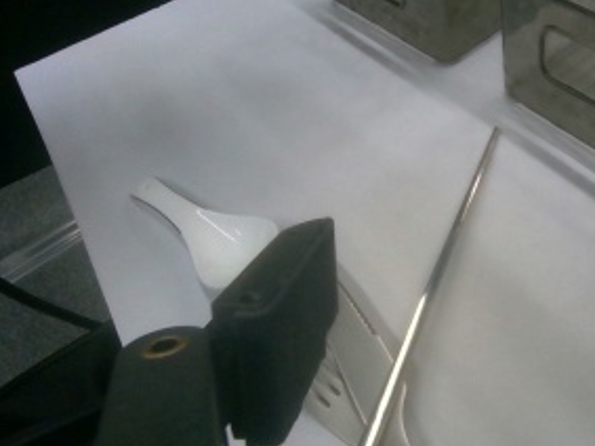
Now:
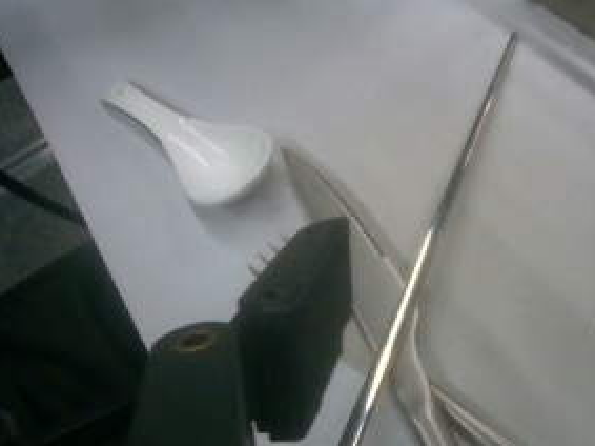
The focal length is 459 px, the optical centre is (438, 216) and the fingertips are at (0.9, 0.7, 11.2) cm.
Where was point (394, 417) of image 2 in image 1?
out of view
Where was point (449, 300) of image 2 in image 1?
[437, 374]
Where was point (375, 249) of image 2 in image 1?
[368, 328]
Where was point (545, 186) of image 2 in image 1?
[525, 265]
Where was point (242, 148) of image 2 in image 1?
[252, 236]
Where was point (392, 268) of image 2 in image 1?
[383, 345]
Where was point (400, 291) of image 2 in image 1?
[389, 366]
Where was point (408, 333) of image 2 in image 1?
[396, 408]
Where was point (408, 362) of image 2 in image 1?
[396, 436]
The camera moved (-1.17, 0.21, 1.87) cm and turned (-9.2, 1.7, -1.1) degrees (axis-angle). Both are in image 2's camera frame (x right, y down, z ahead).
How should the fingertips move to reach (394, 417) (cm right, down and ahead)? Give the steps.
Match in image 1: out of view, so can't triangulate
Depth by eye ≈ 16.2 cm
Right of the camera = (x - centre x) · depth / focal length = (394 - 438) · 16.2 / 459 = -1.6 cm
Down from the camera = (y - centre y) · depth / focal length = (417 - 216) · 16.2 / 459 = 7.1 cm
From the fingertips = (right, down, depth) - fingertips = (-1.6, 7.1, 16.2) - (0.9, 0.7, 11.2) = (-2.5, 6.4, 5.0) cm
Would the fingertips close on that exact spot? no
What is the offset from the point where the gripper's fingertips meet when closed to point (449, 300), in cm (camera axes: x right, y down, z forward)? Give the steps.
Match in image 1: (437, 374)
Lens distortion: small
With the camera's turn undone = (437, 374) rotated by (9.2, -1.7, 1.1) degrees = (421, 295)
Disparity in x = 421 - 449 = -28 px
Pixels from centre = 421 - 438 = -17 px
Depth = (focal length · move right - pixels from centre · move ahead) / disparity = (459 · (-1.17) - (-17) · 1.87) / (-28) = (-537.03 - (-31.79)) / (-28) = -505.24 / (-28) = 18.0 cm
Right of the camera = (x - centre x) · depth / focal length = (449 - 438) · 18.0 / 459 = 0.4 cm
Down from the camera = (y - centre y) · depth / focal length = (300 - 216) · 18.0 / 459 = 3.3 cm
From the fingertips = (right, down, depth) - fingertips = (0.4, 3.3, 18.0) - (0.9, 0.7, 11.2) = (-0.5, 2.6, 6.8) cm
Would the fingertips close on that exact spot? no
